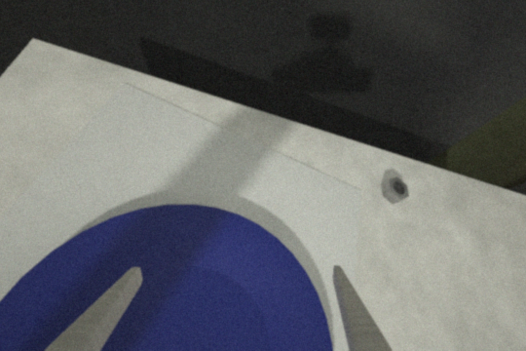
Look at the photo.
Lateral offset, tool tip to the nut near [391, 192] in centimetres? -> right by 16.5 centimetres
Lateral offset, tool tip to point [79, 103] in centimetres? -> left by 19.3 centimetres
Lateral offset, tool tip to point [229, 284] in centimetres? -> left by 3.3 centimetres
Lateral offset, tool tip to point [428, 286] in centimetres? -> right by 19.7 centimetres
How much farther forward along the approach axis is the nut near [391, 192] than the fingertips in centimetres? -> ~27.0 centimetres
